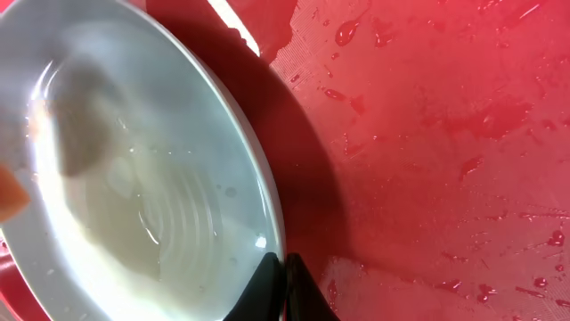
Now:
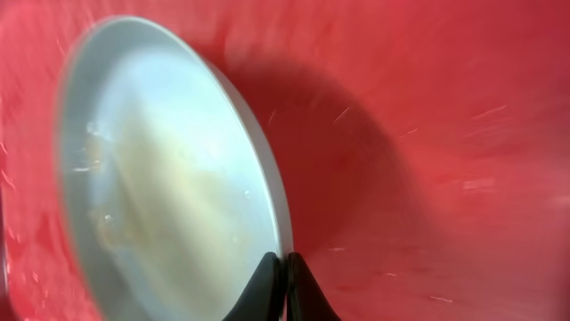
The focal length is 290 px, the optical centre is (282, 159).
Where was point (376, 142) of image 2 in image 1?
out of view
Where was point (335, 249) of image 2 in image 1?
[463, 287]
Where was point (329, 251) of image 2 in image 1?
[449, 288]
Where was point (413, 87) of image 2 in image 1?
out of view
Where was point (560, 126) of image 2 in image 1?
out of view
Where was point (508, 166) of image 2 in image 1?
out of view
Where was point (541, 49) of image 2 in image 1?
out of view
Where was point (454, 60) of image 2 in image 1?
out of view
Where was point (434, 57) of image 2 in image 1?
out of view
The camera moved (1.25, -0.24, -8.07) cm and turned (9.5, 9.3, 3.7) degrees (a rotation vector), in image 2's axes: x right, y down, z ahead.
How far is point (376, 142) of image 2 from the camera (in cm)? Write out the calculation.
Match in image 1: out of view, so can't triangulate
Depth by eye ≈ 15.6 cm
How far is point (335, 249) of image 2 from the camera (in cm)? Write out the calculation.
Match in image 1: (463, 287)
Lens distortion: small
Corrected for the turn = (463, 287) rotated by (-9.5, -9.3, -3.7) degrees = (424, 324)
Disparity in x = 424 - 335 = 89 px
Pixels from centre = 424 - 282 = 142 px
Depth = (focal length · move right - pixels from centre · move ahead) / disparity = (290 · 1.25 - 142 · (-8.07)) / 89 = (362.5 - (-1145.94)) / 89 = 1508.44 / 89 = 16.9 cm
